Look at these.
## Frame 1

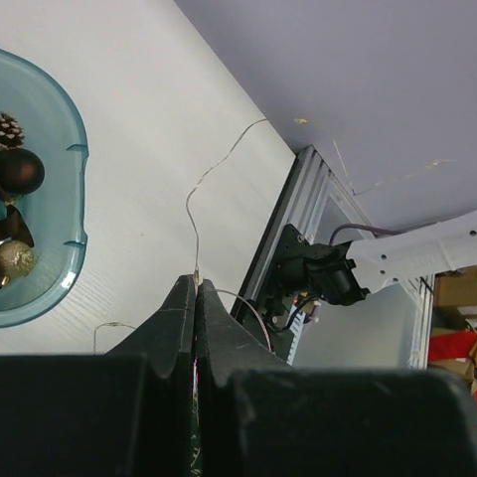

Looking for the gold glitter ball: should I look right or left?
Left

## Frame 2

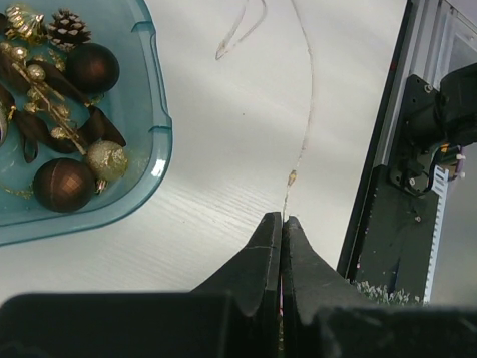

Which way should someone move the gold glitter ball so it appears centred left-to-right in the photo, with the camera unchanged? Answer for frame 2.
Right

